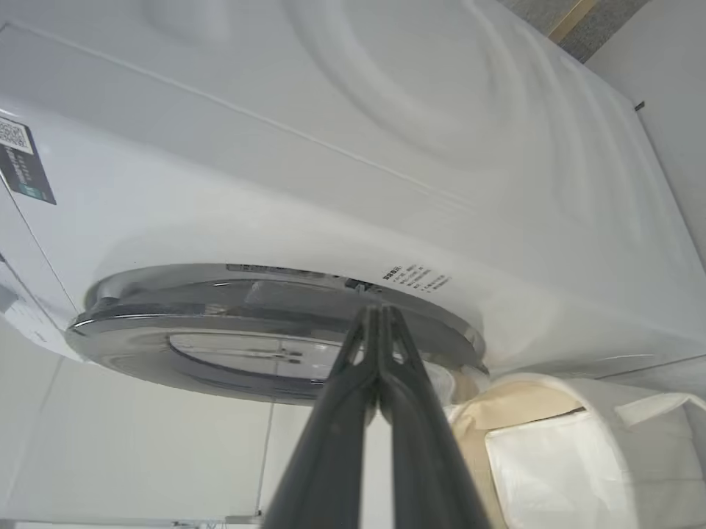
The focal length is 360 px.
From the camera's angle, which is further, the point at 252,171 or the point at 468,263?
the point at 468,263

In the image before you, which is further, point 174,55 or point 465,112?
point 465,112

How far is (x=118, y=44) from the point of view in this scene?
0.200 metres

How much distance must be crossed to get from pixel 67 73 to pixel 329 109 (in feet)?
0.462

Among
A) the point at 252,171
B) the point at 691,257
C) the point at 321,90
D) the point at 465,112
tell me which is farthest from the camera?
the point at 691,257

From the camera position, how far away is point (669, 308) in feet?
1.275

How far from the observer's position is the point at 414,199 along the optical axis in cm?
25.9

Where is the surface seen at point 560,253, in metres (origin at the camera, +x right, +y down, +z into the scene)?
(0.194, -0.011, 0.325)

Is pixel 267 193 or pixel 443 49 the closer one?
pixel 267 193

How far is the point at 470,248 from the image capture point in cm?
26.7

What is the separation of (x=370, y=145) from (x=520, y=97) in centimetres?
28.8

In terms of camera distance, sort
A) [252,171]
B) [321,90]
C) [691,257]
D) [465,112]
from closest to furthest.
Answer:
[252,171] < [321,90] < [465,112] < [691,257]

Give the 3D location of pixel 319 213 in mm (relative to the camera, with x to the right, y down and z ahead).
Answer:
(-20, -31, 226)

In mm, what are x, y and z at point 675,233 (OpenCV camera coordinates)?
(481, -49, 498)

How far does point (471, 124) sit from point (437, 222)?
14.1 centimetres

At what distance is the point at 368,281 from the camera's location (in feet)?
0.932

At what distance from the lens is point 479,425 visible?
0.574 meters

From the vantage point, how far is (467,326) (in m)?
0.354

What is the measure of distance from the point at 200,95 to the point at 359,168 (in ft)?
0.326

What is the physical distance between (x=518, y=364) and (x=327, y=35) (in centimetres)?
42.3

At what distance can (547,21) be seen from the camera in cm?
81.5

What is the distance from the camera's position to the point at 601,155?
1.623 feet

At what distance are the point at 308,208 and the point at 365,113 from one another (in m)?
0.097
